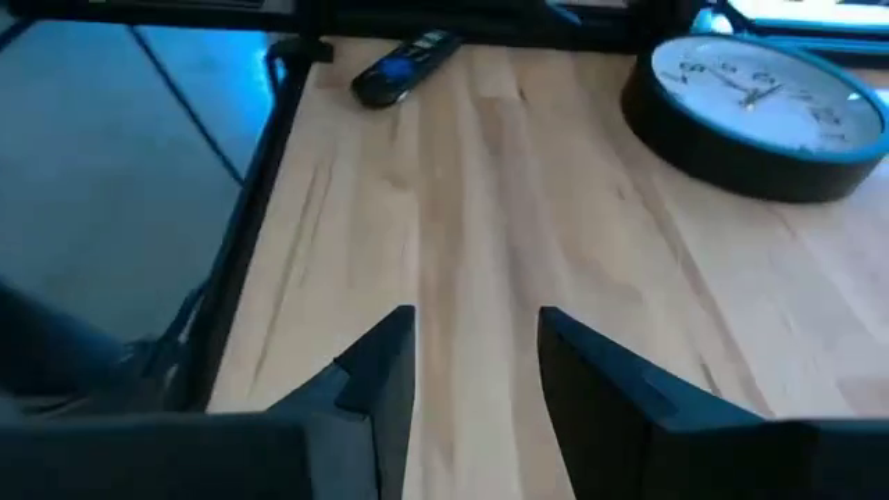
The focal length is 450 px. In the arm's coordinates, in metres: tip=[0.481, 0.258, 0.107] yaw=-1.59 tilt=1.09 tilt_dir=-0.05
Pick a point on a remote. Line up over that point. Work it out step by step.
Remote: at (404, 67)
Where the gripper would land: (452, 470)
Gap right in the image: about -0.038 m
Gap up in the image: about 0.299 m
Image right, in the arm's axes = (cos(yaw), sin(yaw)) = (cos(-1.59), sin(-1.59)) = (-0.019, -1.000)
Image up, in the arm's axes = (-sin(yaw), cos(yaw)) = (1.000, -0.019)
Move = gap right * image right + gap up * image up = -0.038 * (-0.019, -1.000) + 0.299 * (1.000, -0.019) = (0.300, 0.032) m
New position = tip + move = (0.481, 0.258) + (0.300, 0.032) = (0.781, 0.290) m
Distance to move = sqrt(0.300^2 + 0.032^2) = 0.302 m
Lined up before the move (within 0.02 m)? 0.302 >= 0.02, so no
